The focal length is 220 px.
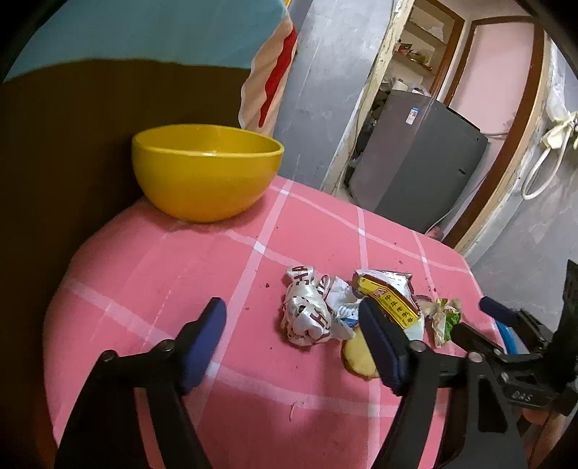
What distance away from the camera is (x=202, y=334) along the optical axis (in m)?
0.081

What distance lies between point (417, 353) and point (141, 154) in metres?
0.189

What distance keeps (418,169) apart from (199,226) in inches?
43.74

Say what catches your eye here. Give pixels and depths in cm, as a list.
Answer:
- crumpled silver-and-red wrapper (307, 314): 11.3 cm
- yellow bowl (206, 170): 12.7 cm
- pink checked tablecloth (173, 274): 12.4 cm
- torn yellow box (392, 303): 14.6 cm
- yellowish food scrap (356, 359): 12.7 cm

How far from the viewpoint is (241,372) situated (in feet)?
0.342

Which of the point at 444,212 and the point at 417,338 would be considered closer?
the point at 417,338

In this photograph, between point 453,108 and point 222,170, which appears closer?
point 222,170

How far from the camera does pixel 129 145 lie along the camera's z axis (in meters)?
0.128

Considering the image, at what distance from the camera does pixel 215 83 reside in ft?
0.638

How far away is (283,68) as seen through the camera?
327mm

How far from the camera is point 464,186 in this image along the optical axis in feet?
3.139

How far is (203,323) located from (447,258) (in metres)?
0.352

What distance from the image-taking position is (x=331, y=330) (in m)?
0.131

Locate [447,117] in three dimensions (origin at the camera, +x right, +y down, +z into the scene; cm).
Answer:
(75.6, -60.7, 73.8)

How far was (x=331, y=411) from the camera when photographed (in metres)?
0.100

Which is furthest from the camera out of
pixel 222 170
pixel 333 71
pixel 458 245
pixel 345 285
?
pixel 458 245

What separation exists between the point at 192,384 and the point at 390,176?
1172mm

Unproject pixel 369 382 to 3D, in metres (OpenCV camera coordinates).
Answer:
(0.053, 0.094, 0.122)
